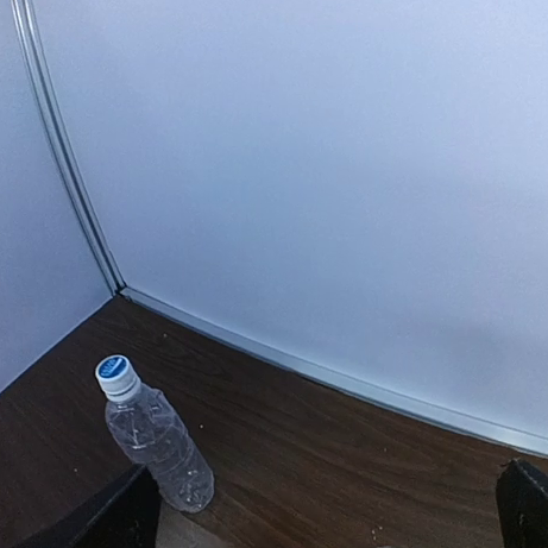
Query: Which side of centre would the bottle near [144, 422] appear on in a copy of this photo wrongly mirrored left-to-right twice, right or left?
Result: left
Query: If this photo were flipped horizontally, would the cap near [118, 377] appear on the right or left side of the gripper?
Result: right
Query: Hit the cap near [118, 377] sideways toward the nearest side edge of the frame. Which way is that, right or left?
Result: left
